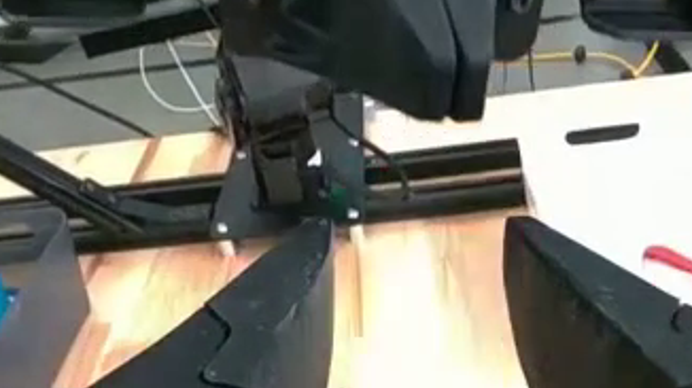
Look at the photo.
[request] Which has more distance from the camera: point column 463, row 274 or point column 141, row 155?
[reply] point column 141, row 155
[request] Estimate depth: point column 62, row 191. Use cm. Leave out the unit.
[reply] 56.4
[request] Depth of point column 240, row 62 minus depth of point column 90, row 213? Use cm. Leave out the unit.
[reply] -8.9
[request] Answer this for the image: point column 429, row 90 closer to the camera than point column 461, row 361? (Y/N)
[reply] Y
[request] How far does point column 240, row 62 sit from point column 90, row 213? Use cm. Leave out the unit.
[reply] 19.5
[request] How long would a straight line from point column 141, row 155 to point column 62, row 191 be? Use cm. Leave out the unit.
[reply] 15.9
